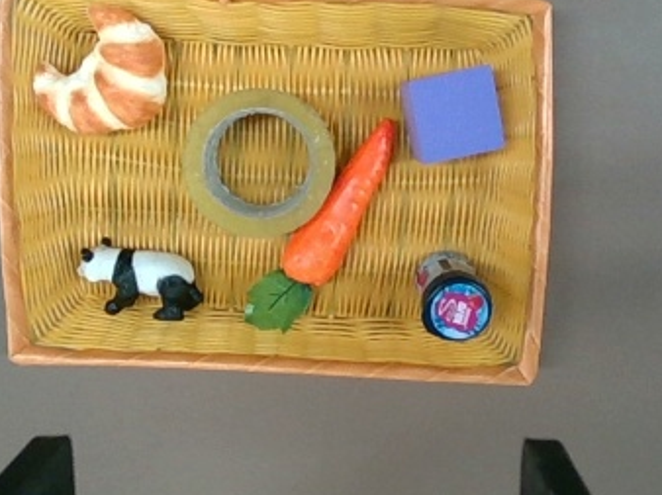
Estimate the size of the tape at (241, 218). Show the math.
Physical span ≈ 11.0 cm
Edge pixels: (183, 163), (333, 163)
Apparent span = 333 - 183 = 150 px
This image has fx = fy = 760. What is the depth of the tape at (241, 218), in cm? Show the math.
Distance = focal length * physical span / apparent span = 760 * 11.0 / 150 = 55.7 cm
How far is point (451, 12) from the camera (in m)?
0.541
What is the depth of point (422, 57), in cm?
59.3
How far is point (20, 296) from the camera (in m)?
0.559
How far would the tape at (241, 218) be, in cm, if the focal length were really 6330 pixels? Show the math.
Distance = focal length * physical span / apparent span = 6330 * 11.0 / 150 = 464.2 cm
